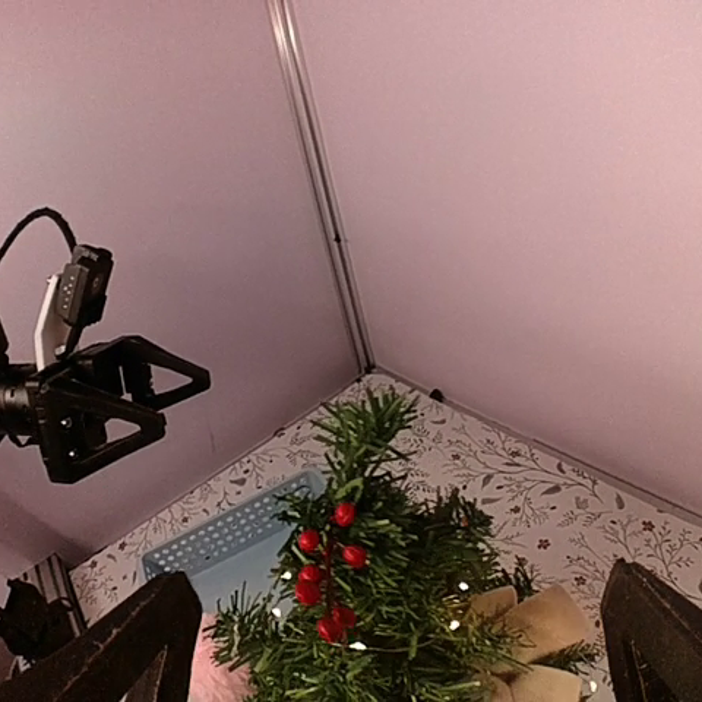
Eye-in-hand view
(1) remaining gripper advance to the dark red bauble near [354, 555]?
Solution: 6 centimeters
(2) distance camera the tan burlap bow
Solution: 24 centimeters
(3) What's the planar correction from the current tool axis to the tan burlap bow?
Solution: right by 9 centimeters / down by 16 centimeters
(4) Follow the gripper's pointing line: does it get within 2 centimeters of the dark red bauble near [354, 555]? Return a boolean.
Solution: false
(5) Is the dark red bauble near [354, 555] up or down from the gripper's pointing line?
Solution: down
